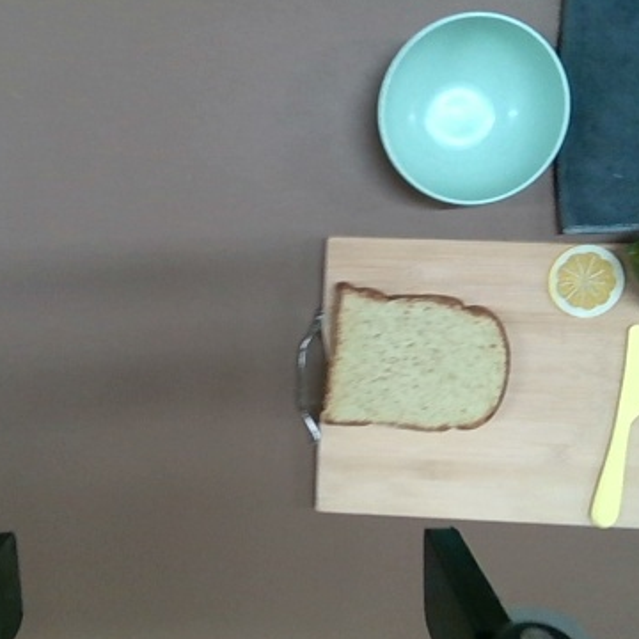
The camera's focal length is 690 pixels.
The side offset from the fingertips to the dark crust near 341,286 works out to 74 millimetres right.
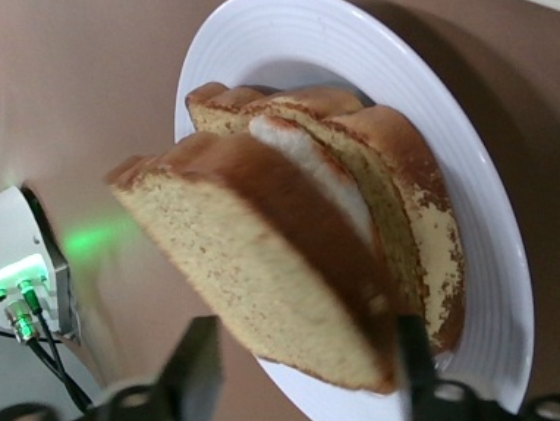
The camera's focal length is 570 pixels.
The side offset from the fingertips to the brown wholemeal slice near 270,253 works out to 12 millimetres left.
